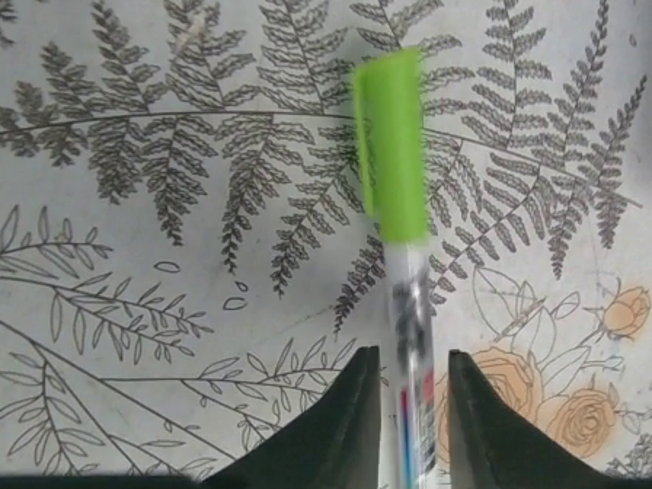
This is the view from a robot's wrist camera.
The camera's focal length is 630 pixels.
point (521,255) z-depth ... 0.167 m
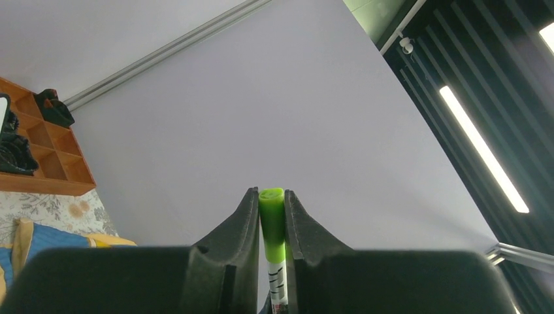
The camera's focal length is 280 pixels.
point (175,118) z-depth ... 0.873 m
